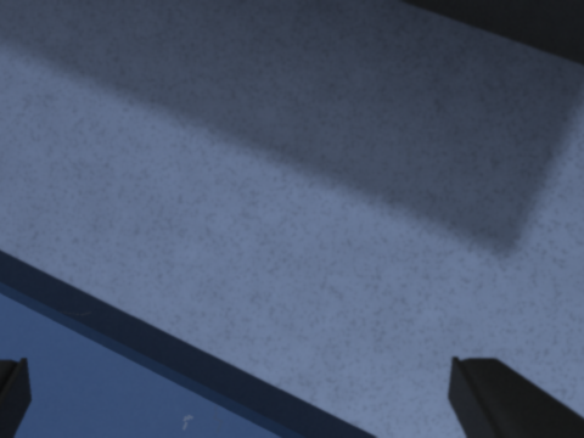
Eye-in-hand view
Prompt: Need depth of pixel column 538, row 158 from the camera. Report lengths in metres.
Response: 1.031

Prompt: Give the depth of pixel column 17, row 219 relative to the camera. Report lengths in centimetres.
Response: 118.4

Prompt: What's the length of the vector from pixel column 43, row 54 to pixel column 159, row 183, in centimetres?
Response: 30.3

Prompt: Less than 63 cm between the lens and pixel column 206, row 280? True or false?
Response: false

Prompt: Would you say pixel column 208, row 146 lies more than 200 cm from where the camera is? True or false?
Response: false

